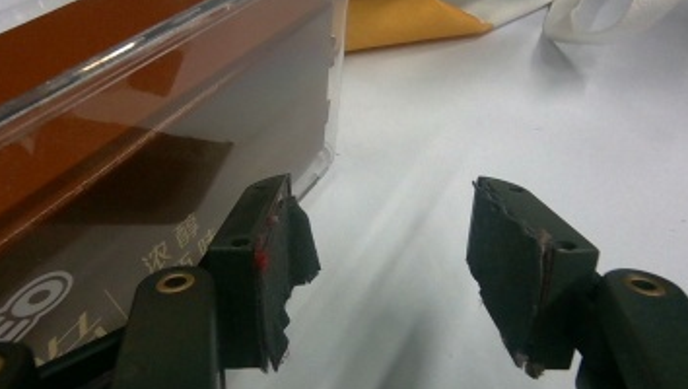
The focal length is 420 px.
The depth of point (224,154) is 9.2 cm.
In the depth comparison of point (319,384) and point (356,148), the closer one is point (319,384).
The estimated depth of point (607,214) from the camera is 15.0 cm.
The estimated depth of point (14,290) from the camera is 6.2 cm.
Depth-wise, of point (409,8) and point (679,28), the nearer is point (409,8).
